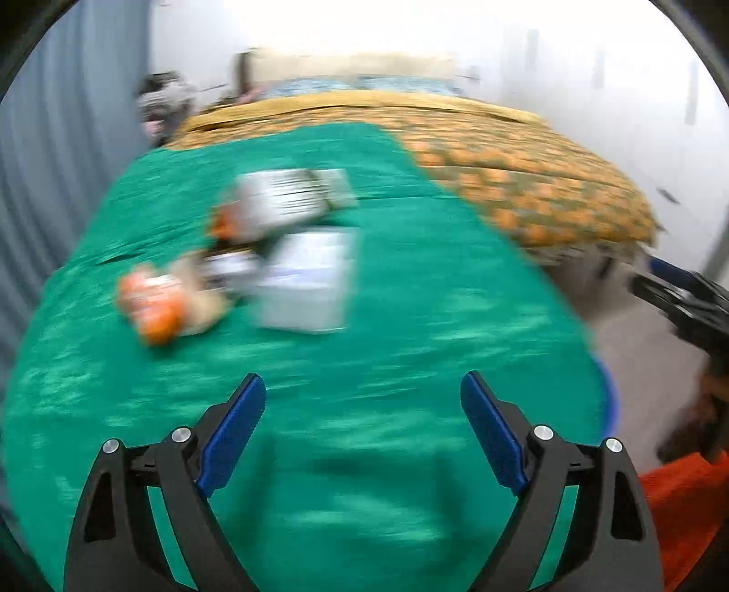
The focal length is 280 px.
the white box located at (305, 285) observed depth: 0.177 m.
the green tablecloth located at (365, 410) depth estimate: 0.150 m.
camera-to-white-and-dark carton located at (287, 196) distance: 0.208 m.
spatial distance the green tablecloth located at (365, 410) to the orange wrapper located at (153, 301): 0.172 m.
